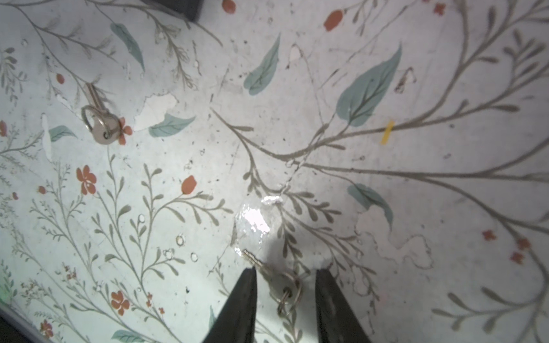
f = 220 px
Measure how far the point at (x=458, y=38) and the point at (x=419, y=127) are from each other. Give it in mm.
30 millimetres
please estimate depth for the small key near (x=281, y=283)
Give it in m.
0.106 metres
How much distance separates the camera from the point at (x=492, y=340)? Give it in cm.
7.7 centimetres
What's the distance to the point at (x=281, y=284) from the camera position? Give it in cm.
10.6 centimetres
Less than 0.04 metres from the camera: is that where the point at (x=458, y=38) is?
nope
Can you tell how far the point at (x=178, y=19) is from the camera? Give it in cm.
10.8 centimetres
